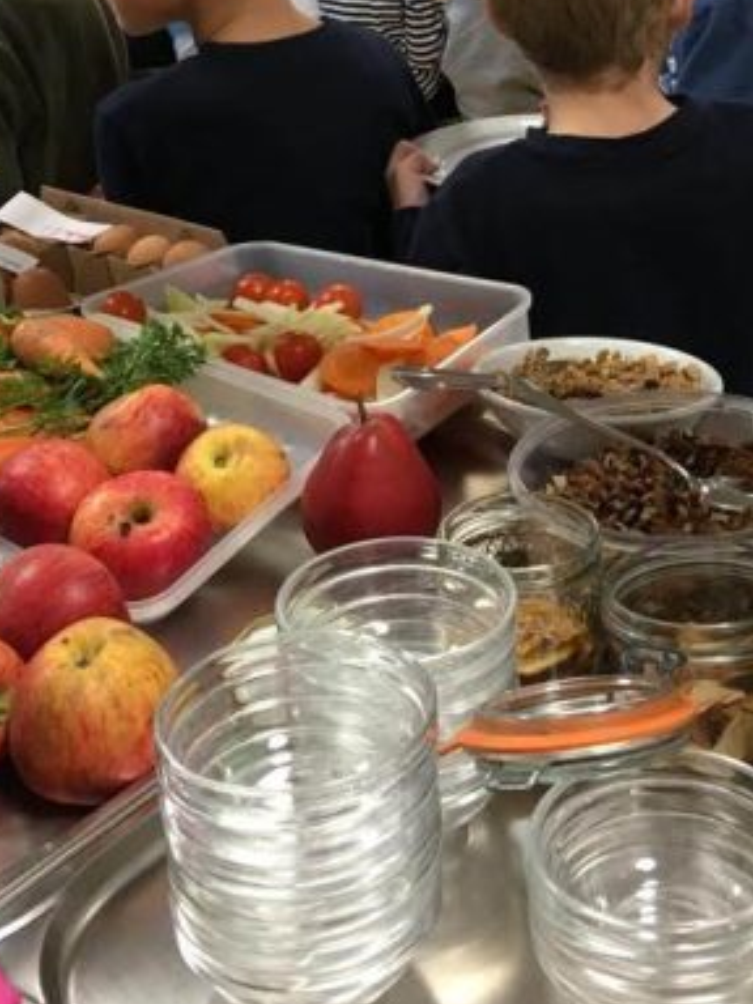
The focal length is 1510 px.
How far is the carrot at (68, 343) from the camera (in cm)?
124.9
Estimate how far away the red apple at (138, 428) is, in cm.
113.2
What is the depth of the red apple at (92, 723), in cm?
84.0
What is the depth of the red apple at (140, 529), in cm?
102.3
